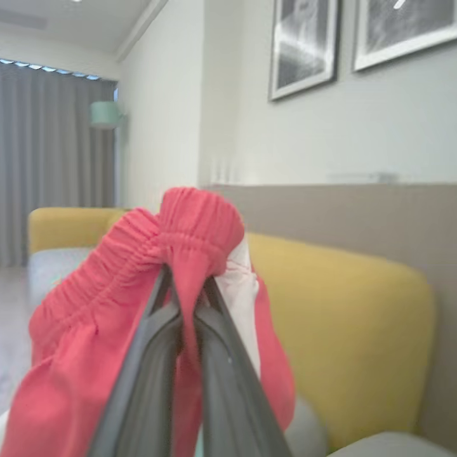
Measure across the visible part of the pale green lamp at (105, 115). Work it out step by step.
Actual size ~ 30.4 cm
Edge pixels: (90, 115), (122, 115)
Apparent size = 122 - 90 = 32 px
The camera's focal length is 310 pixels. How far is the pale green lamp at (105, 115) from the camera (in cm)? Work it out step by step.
Distance = focal length * actual size / apparent size = 310 * 30.4 / 32 = 294.5 cm
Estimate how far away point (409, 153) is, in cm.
109.9
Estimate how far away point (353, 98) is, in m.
1.27
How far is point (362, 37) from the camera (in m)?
1.18
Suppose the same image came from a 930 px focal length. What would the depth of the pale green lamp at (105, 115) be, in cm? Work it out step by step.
Distance = focal length * actual size / apparent size = 930 * 30.4 / 32 = 883.5 cm
